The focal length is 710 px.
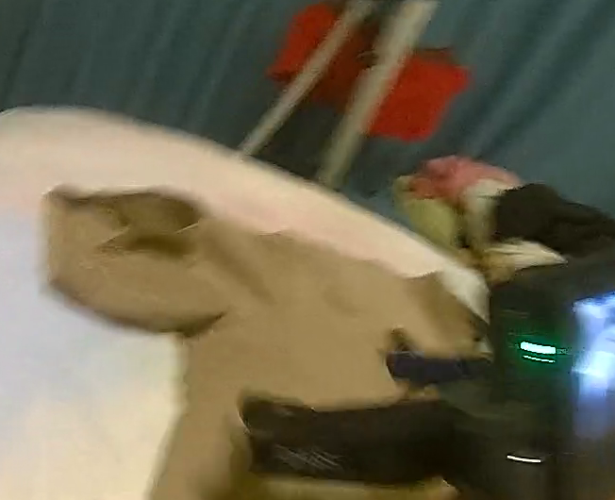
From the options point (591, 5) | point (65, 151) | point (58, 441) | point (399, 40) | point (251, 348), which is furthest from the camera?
point (591, 5)

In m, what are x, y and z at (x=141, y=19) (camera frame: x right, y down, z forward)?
(-0.450, -0.641, 1.818)

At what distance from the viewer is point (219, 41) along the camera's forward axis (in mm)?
1818

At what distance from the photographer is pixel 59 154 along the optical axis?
660 mm

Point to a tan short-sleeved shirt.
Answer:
[316,392]

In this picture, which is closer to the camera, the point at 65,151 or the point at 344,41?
the point at 65,151

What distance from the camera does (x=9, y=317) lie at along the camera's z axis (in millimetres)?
408

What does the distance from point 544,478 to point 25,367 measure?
0.937 ft

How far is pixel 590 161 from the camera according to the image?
172.8cm

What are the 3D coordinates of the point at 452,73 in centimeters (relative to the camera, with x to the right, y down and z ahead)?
(29.3, -37.5, 141.6)

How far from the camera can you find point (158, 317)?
0.459 metres

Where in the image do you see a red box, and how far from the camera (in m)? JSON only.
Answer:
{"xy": [416, 97], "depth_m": 1.438}

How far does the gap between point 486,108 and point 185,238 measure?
54.74 inches

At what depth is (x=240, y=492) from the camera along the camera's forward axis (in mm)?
355

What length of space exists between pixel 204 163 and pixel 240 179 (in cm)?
4.5

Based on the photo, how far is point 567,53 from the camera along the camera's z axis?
168.1 centimetres

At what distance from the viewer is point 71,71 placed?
6.135ft

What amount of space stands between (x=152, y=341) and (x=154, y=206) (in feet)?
0.447

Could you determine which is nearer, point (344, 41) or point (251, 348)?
point (251, 348)
